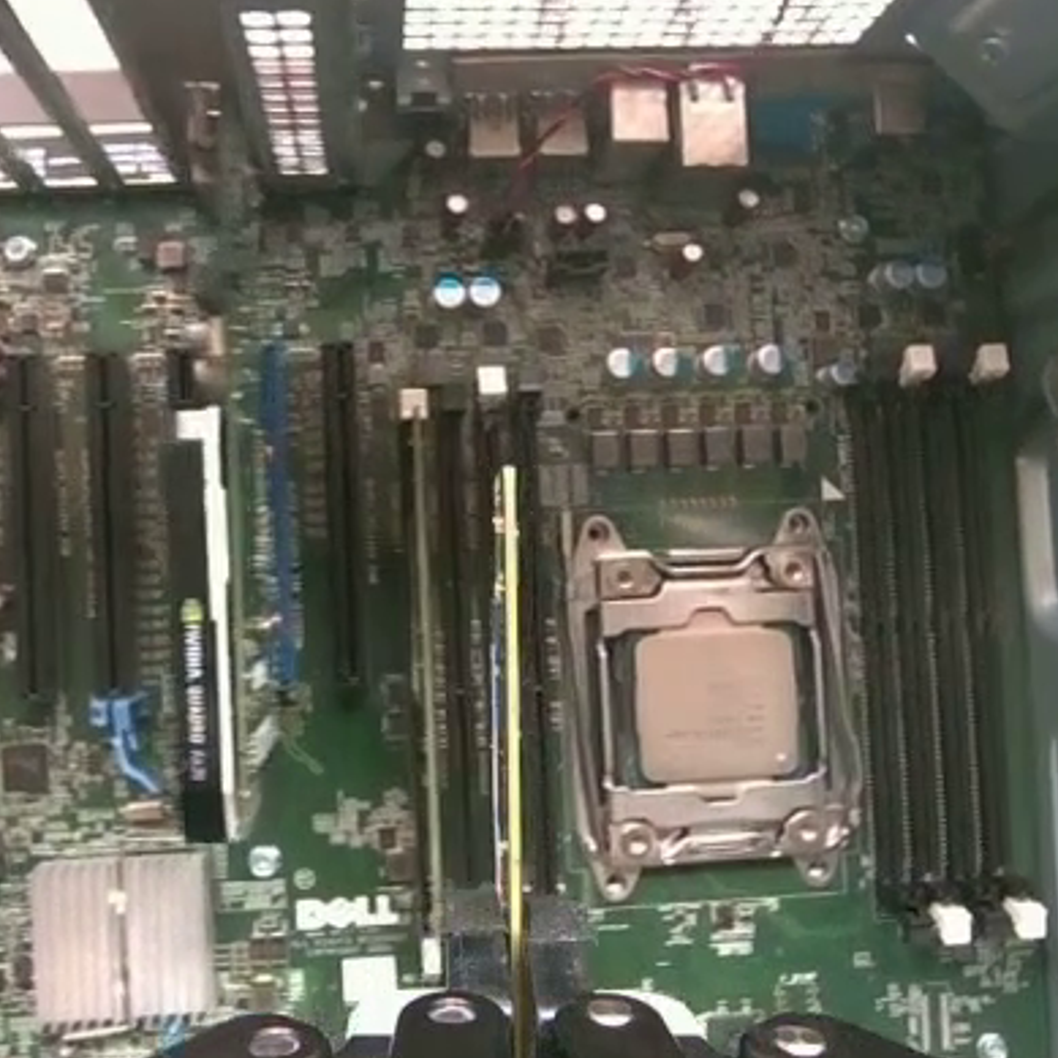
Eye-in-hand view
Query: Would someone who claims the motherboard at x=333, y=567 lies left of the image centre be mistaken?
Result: no
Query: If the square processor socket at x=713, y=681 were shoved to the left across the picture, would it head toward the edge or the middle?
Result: the middle
